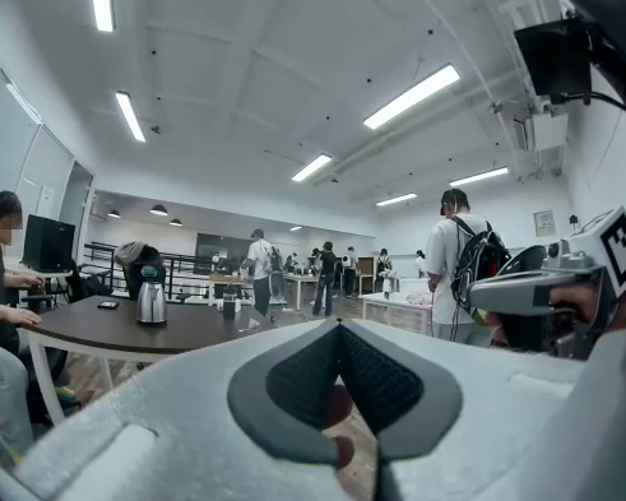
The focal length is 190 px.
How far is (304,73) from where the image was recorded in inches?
84.18

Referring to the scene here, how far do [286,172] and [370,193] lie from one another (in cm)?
263.2

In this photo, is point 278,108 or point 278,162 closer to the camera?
point 278,108

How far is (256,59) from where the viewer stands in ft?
6.344

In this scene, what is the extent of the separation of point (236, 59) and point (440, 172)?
482.0 cm

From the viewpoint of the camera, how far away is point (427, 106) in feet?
7.182

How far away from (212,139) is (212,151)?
285mm

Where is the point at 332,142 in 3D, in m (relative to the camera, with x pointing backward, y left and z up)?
(-3.655, -0.358, 2.284)

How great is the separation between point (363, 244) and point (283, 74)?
5.075 metres

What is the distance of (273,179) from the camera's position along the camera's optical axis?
4.896m

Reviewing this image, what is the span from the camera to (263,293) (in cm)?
338.9

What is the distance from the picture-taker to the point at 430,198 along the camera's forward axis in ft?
16.079

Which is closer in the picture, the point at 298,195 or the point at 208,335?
the point at 208,335

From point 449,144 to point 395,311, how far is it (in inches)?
151.87

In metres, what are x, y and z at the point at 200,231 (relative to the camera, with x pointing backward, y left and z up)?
(-5.812, 3.570, 0.531)

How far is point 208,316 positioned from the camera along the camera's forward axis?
1164mm

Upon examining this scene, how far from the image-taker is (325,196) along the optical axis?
5.676m

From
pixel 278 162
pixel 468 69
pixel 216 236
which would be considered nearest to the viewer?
pixel 468 69

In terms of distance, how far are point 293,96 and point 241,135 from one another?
5.516 ft

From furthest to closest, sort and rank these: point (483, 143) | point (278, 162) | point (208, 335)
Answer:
point (278, 162) > point (483, 143) > point (208, 335)

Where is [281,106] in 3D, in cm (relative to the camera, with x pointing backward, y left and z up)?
(-286.9, 64.4, 251.6)

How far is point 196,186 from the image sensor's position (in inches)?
157.87

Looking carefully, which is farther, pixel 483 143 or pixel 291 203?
pixel 291 203
